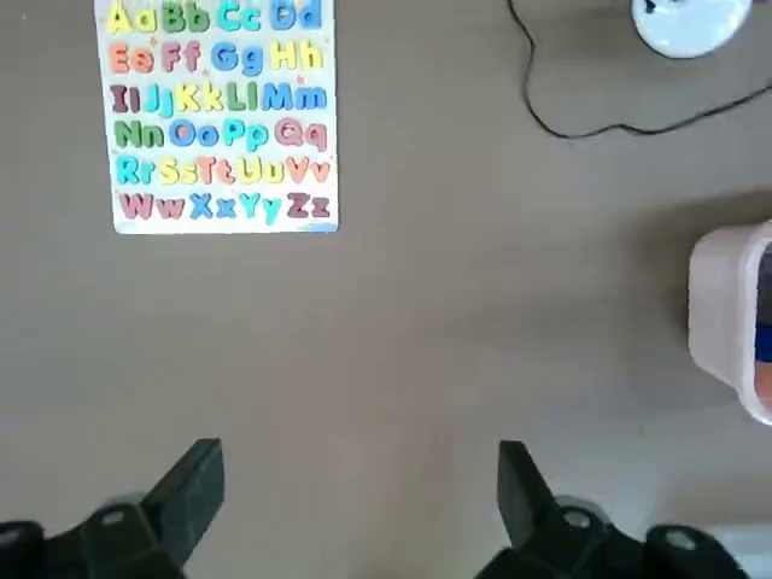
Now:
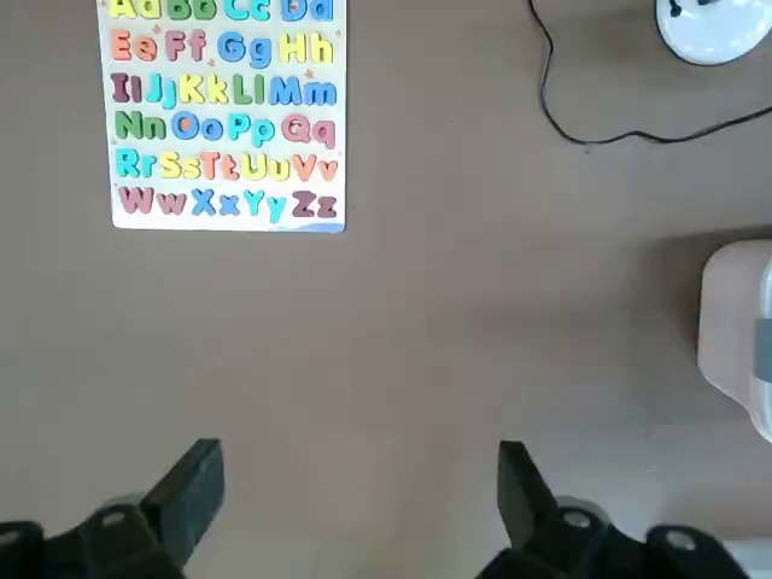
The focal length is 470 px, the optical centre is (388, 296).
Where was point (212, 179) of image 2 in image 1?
[209, 183]
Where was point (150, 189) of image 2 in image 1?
[149, 195]
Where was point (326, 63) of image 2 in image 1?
[315, 69]
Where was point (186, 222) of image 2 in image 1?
[185, 226]
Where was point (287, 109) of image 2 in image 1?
[280, 114]
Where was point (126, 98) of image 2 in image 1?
[124, 108]
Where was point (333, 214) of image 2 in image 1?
[327, 214]
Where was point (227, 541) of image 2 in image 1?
[232, 539]
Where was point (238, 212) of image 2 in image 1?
[234, 215]
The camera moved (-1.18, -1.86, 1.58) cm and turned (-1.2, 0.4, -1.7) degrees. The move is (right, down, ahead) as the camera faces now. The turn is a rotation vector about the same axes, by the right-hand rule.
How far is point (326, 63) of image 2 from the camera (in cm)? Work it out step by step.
Match in image 1: (315, 69)
Lens distortion: small
With the camera's turn undone = (315, 69) rotated by (1.2, -0.4, 1.7) degrees = (318, 54)
Disparity in y = 54 - 63 = -9 px, too small to triangulate
Depth ≈ 56.3 cm
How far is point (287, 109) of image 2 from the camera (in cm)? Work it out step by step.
Match in image 1: (280, 114)
Lens distortion: small
With the camera's turn undone = (280, 114) rotated by (1.2, -0.4, 1.7) degrees = (281, 99)
Disparity in y = 99 - 109 = -10 px
Pixels from centre = 99 - 296 = -197 px
Depth = (focal length * move down - pixels from centre * move ahead) / disparity = (470 * (-1.86) - (-197) * 1.58) / (-10) = (-874.2 - (-311.26)) / (-10) = -562.94 / (-10) = 56.3 cm
